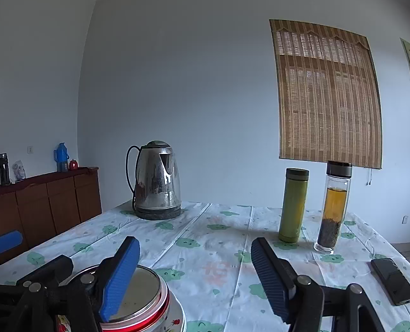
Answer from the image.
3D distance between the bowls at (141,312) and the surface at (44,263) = 34.4 cm
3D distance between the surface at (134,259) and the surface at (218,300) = 22.2 cm
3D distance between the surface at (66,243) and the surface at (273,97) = 180.5 cm
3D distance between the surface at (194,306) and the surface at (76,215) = 226.4 cm
